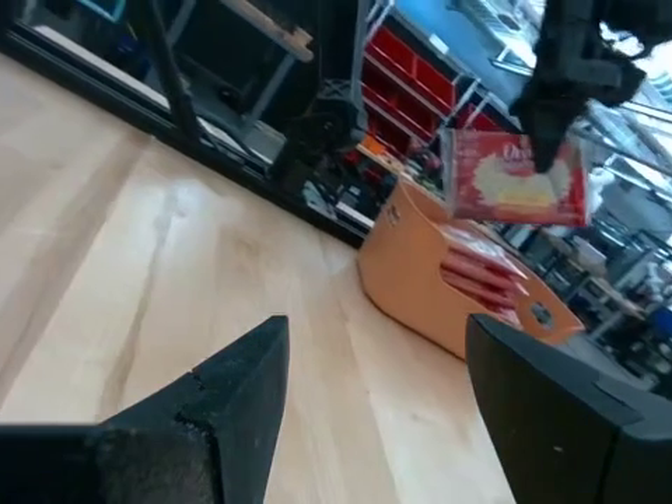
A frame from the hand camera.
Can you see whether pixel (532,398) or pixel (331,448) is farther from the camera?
Pixel (331,448).
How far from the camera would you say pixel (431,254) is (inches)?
18.7 inches.
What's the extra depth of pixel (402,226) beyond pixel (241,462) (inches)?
17.1 inches.
